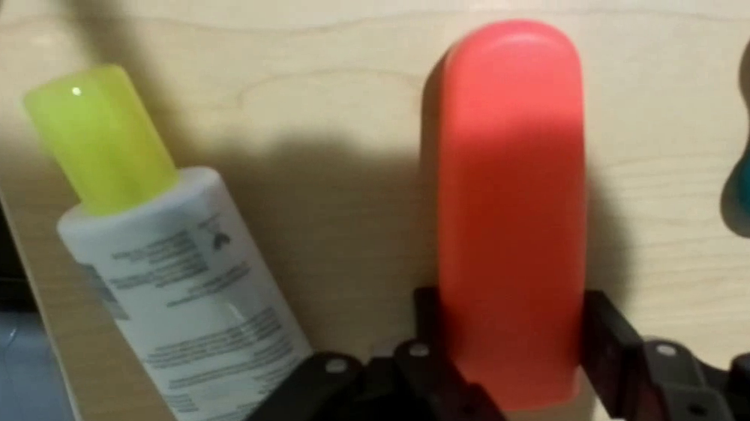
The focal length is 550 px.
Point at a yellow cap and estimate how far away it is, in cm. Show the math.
Location: (106, 142)
Opposite edges: (57, 163), (148, 115)
Apparent span = sqrt((148 - 57)^2 + (163 - 115)^2) = 103 px
Real span: about 2.2 cm
Distance = focal length * real span / apparent span = 550 * 2.2 / 103 = 11.7 cm
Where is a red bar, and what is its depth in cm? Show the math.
Location: (511, 194)
Opposite edges: (436, 217), (585, 213)
Apparent span = sqrt((585 - 436)^2 + (217 - 213)^2) = 149 px
Real span: about 3.9 cm
Distance = focal length * real span / apparent span = 550 * 3.9 / 149 = 14.4 cm
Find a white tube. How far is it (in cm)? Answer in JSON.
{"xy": [189, 314], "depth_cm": 13.9}
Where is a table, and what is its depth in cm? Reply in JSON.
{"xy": [349, 44], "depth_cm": 13.9}
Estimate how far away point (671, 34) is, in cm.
14.4
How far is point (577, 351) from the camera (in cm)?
15.7
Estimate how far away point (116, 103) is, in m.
0.12
